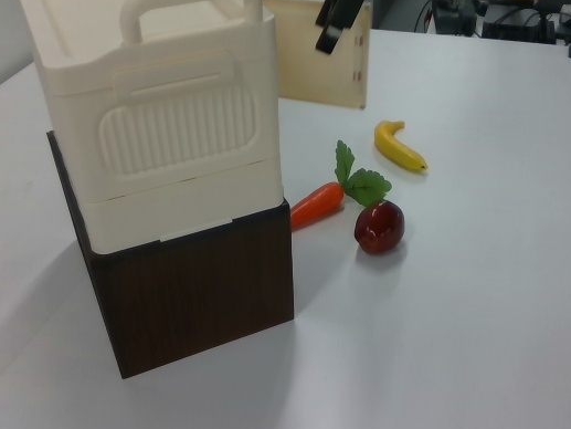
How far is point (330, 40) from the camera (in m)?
0.81
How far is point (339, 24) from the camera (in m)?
0.80
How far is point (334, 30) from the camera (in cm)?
81.5
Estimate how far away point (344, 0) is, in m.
0.77
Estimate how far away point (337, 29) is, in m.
0.81
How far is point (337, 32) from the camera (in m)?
0.81
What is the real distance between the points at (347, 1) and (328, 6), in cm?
12.3
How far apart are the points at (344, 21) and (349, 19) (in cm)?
0.7
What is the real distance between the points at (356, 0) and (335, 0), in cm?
3.6
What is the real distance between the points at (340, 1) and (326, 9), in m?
0.12
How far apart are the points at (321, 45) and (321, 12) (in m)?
0.10
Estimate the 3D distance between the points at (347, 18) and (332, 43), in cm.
4.2
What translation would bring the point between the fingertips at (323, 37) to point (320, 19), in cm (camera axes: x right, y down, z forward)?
-0.2, -3.1, 3.1
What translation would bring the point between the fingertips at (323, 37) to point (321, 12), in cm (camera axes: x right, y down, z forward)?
0.0, -3.9, 2.6
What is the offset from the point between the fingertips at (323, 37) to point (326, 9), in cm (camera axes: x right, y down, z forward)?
0.5, -4.2, 2.3
